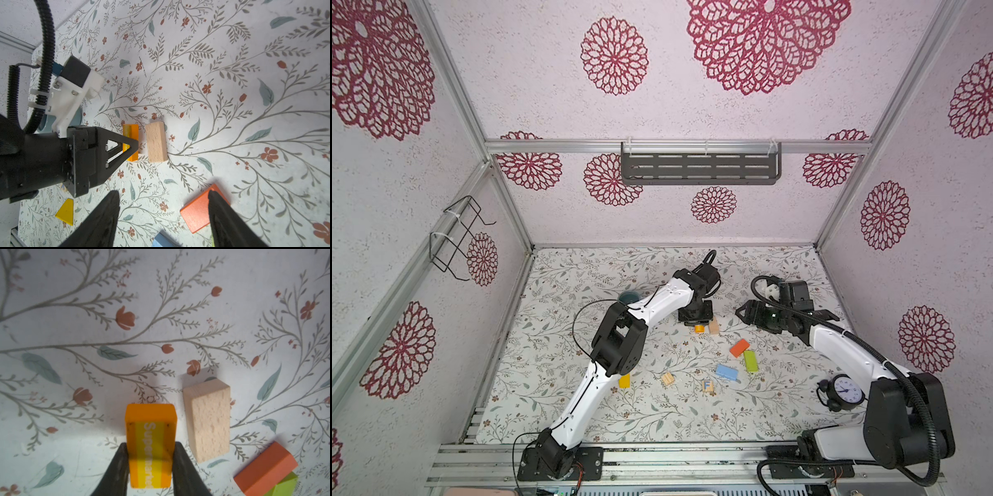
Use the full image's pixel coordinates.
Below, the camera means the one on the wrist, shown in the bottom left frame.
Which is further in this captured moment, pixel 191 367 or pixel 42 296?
pixel 191 367

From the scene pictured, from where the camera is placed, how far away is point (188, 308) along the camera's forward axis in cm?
8.8

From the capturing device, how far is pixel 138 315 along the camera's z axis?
0.081 metres

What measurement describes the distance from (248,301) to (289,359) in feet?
0.215

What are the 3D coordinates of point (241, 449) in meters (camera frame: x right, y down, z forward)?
(0.077, 0.074, 0.152)

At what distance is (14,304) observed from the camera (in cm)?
6.1

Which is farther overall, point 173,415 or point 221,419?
point 221,419

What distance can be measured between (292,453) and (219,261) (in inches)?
8.50

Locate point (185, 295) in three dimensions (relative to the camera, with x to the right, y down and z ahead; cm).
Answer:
(1.2, -4.4, 8.5)

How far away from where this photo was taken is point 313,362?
13.8 cm

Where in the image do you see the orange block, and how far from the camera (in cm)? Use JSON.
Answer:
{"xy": [149, 441], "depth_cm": 7.9}

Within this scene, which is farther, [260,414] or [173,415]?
[260,414]

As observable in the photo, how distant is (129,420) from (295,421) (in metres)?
0.181

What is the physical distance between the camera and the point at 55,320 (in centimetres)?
6.9

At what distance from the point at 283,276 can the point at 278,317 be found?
0.024 meters

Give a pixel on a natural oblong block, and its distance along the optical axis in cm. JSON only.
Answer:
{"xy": [209, 420], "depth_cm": 10.4}

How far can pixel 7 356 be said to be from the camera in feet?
0.219

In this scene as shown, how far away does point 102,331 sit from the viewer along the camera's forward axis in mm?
77

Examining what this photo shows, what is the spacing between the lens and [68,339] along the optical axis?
73 millimetres
